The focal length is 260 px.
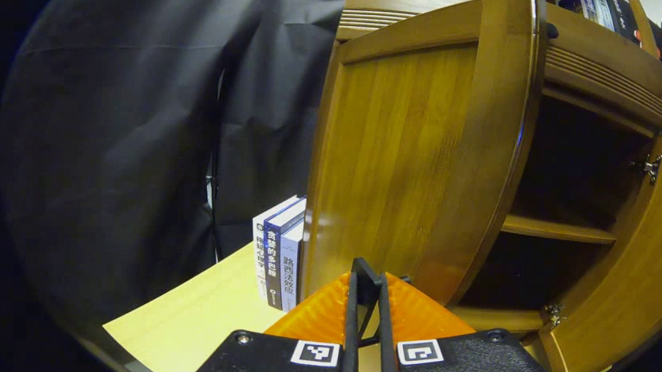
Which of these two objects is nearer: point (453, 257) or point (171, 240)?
point (453, 257)

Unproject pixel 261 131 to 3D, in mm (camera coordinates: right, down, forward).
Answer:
(-206, -172, 696)

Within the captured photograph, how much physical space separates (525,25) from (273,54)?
70.2 centimetres

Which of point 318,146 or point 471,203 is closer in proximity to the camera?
point 471,203

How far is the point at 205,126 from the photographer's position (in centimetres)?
60.9

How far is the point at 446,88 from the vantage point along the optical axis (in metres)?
0.131

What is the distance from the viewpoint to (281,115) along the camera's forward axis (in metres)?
0.686

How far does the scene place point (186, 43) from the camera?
1.461 feet

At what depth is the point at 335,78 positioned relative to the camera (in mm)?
298

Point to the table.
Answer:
(193,322)

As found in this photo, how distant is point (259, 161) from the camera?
2.433ft

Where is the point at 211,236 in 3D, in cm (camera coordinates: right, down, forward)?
(-41.2, 20.2, 78.4)

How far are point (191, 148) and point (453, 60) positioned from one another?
0.649m

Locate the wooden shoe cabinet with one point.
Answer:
(596, 69)

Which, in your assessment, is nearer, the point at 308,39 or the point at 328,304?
the point at 328,304

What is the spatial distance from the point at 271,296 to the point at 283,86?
24.13 inches

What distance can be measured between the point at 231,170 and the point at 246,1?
56.9cm

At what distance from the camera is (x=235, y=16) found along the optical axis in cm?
50.6

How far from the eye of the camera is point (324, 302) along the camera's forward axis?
0.359 feet
